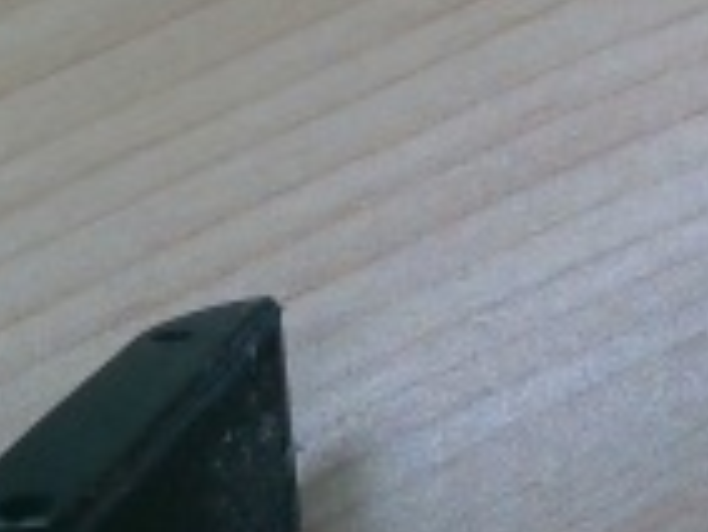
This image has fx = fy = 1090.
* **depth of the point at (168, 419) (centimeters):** 7.3
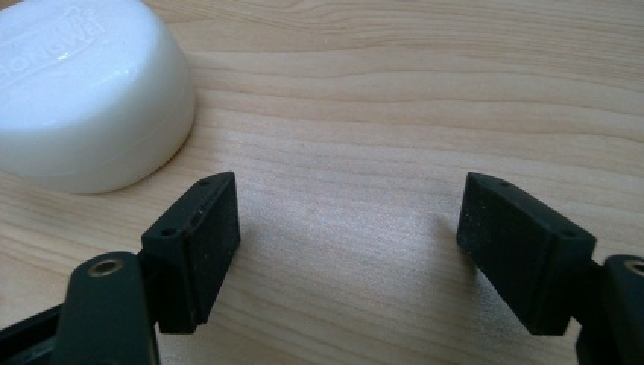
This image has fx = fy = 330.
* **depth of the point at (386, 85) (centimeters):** 13.6
